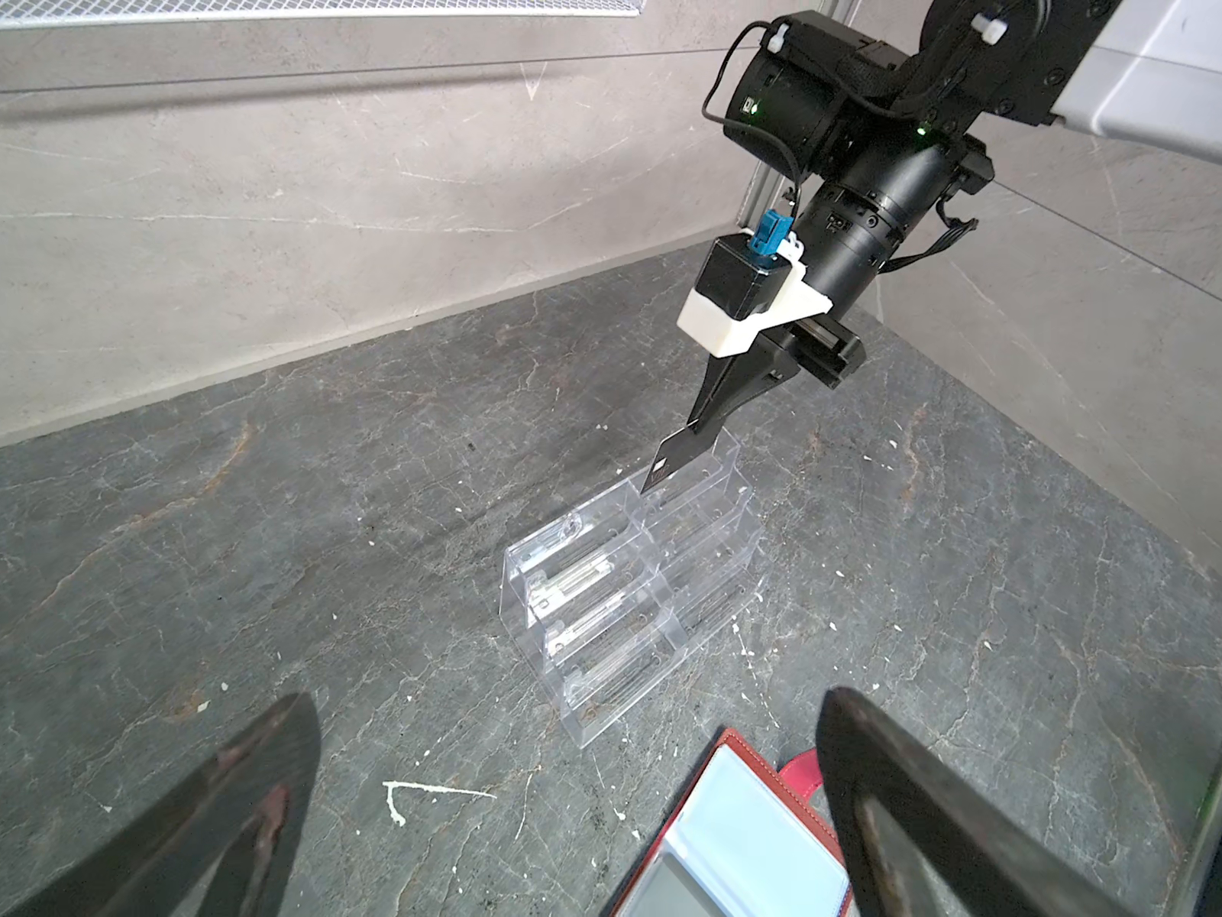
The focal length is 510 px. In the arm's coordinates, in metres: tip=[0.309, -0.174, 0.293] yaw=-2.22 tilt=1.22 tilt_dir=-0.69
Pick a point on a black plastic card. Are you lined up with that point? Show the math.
Black plastic card: at (668, 467)
Going straight down, the gripper lands at: (512, 878)
Offset right in the image ≈ 0.094 m
Offset up in the image ≈ 0.208 m
Image right, in the arm's axes = (cos(yaw), sin(yaw)) = (cos(-2.22), sin(-2.22)) = (-0.605, -0.797)
Image up, in the arm's axes = (-sin(yaw), cos(yaw)) = (0.797, -0.605)
Move = offset right × image right + offset up × image up = 0.094 × (-0.605, -0.797) + 0.208 × (0.797, -0.605) = (0.109, -0.201) m
Goal = tip + move = (0.309, -0.174) + (0.109, -0.201) = (0.418, -0.375) m
Length of the move = √(0.109² + (-0.201)²) = 0.229 m
Lined up (within 0.02 m)? 0.229 ≥ 0.02, so no
